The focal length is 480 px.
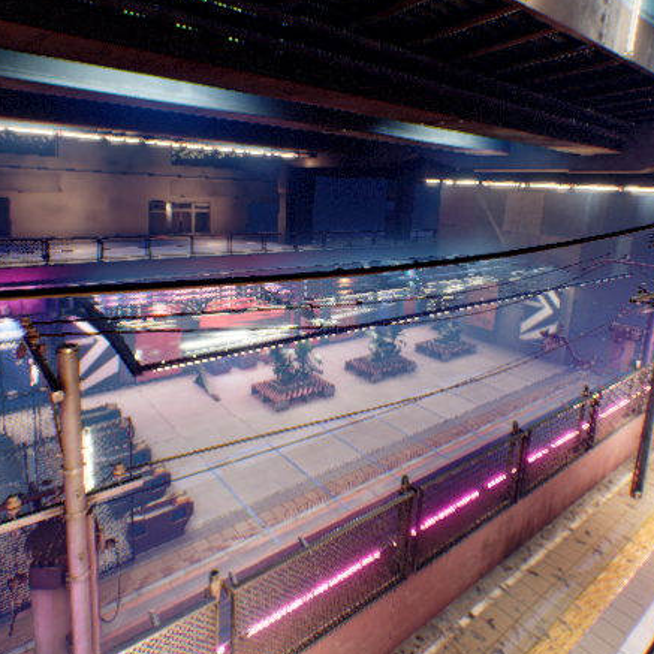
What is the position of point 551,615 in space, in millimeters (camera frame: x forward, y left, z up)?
(7145, -3142, -3989)

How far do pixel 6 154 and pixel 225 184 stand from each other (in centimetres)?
1943

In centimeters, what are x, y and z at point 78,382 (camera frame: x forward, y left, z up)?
(519, 264, -56)

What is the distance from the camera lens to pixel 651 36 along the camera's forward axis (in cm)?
1231

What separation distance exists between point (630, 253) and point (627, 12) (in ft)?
106

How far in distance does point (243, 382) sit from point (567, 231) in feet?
79.4

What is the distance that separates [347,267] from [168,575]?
772 inches

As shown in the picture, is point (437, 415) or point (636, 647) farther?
point (437, 415)

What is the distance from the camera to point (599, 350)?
3829 centimetres

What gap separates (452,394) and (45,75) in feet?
81.6

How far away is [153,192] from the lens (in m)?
45.1

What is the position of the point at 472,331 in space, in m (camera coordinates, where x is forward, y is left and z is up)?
(40.25, -12.15, -0.20)

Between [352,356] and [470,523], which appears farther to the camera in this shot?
[352,356]

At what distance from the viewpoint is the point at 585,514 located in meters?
9.30

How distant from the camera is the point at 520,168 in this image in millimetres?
24132

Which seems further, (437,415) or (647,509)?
(437,415)

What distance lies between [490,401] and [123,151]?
37.4m

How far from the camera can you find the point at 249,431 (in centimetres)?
2354

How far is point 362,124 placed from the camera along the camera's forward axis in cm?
1801

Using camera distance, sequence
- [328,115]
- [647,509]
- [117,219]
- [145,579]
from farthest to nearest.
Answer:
1. [117,219]
2. [328,115]
3. [145,579]
4. [647,509]

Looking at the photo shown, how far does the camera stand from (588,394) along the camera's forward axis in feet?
30.0

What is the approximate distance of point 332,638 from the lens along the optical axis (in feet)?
18.4

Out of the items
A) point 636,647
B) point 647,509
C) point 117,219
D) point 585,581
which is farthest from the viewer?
point 117,219
